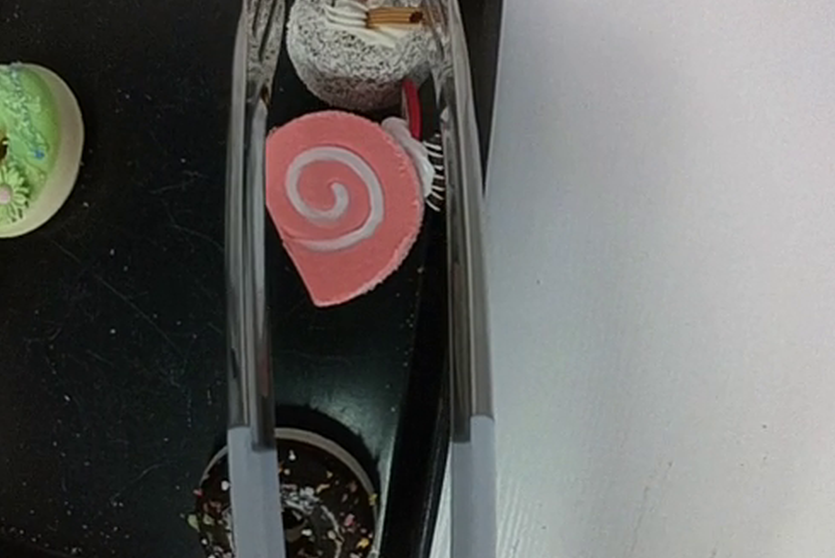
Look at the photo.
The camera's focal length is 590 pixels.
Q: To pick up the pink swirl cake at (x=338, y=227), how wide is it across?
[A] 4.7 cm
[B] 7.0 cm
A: [A] 4.7 cm
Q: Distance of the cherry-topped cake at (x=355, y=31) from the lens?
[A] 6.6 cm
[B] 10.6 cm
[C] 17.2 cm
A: [C] 17.2 cm
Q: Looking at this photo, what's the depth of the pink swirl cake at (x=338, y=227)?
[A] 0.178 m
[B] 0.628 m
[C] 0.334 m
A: [A] 0.178 m
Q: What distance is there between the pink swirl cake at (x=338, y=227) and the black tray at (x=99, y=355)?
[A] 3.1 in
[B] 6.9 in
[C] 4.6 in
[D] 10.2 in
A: [C] 4.6 in
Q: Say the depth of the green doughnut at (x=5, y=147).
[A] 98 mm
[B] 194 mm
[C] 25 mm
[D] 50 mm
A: [B] 194 mm
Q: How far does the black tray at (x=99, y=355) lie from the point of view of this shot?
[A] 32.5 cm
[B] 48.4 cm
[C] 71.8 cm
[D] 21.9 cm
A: [D] 21.9 cm
